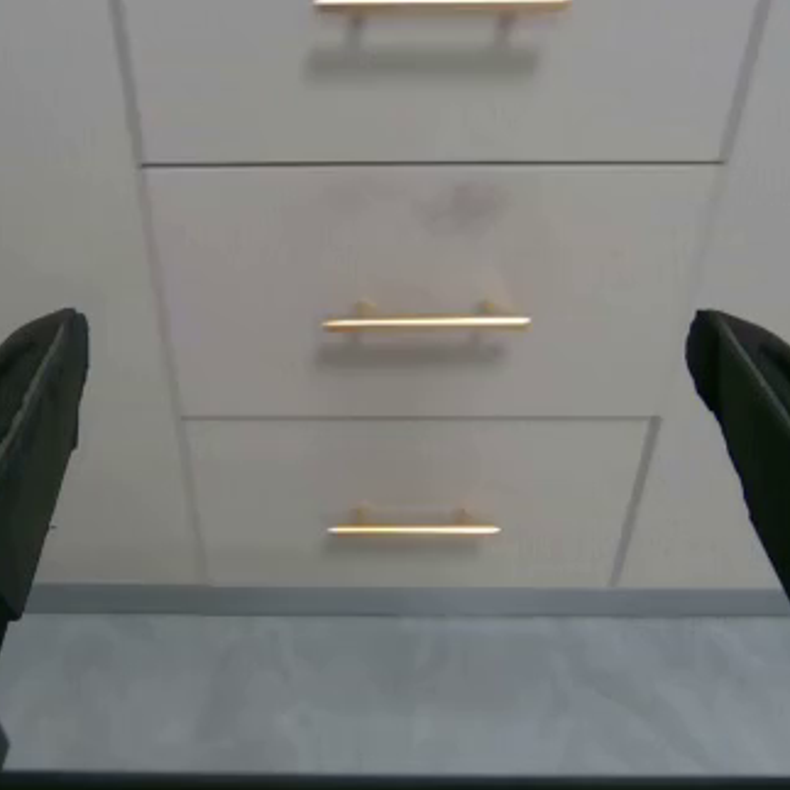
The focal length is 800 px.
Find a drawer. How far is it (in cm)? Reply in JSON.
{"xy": [280, 81], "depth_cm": 53.7}
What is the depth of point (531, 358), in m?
0.68
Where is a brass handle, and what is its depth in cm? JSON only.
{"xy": [368, 319], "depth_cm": 64.9}
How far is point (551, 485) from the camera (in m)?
0.77
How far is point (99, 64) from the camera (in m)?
0.53
